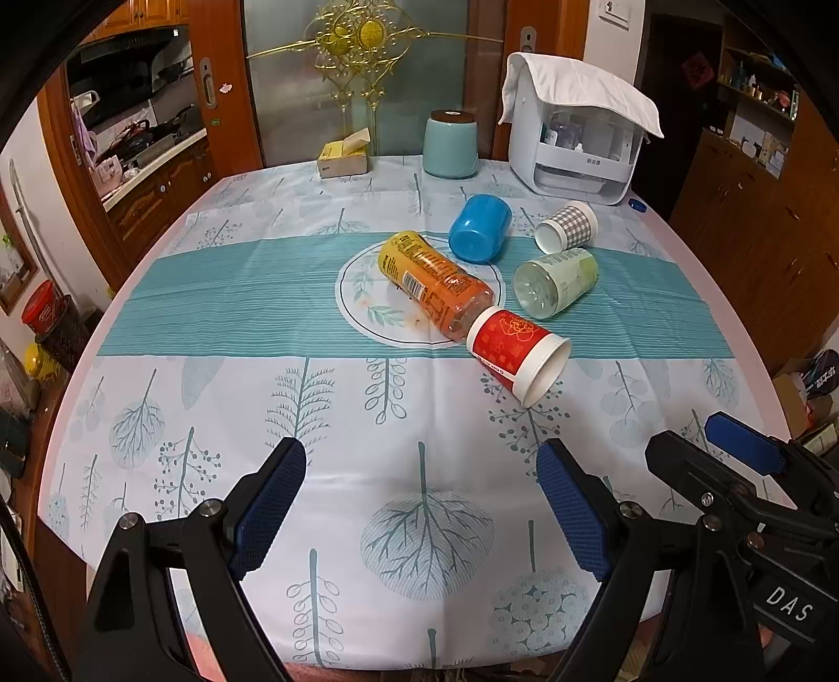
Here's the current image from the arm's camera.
**Could you figure out which of the orange bottle and the white appliance at (581, 121) is farther away?**
the white appliance

**Need the closer of the tissue box at (345, 157) and the red paper cup at (519, 351) to the camera.**
the red paper cup

**What gripper opening do I need for the orange bottle (cm)?**
about 5.3cm

**how far between the white appliance at (581, 121) and the red paper cup at (519, 351)
Measure in cm.**
about 54.1cm

